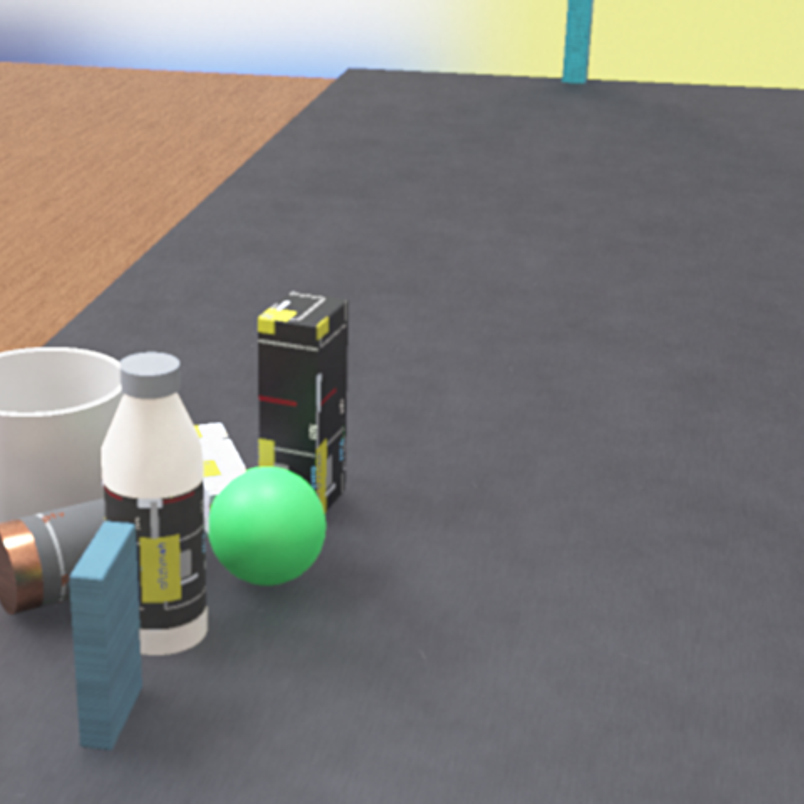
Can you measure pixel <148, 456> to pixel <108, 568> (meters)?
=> 0.080
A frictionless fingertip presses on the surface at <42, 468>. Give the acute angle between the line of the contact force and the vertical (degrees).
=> 86
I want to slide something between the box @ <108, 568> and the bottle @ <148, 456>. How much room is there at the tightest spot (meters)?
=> 0.031
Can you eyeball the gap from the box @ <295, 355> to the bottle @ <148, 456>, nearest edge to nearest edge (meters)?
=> 0.118
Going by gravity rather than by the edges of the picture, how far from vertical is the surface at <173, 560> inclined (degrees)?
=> 0
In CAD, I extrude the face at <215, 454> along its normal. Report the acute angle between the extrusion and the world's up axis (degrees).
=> 0
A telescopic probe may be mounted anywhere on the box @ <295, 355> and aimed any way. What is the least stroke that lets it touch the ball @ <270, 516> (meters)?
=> 0.037
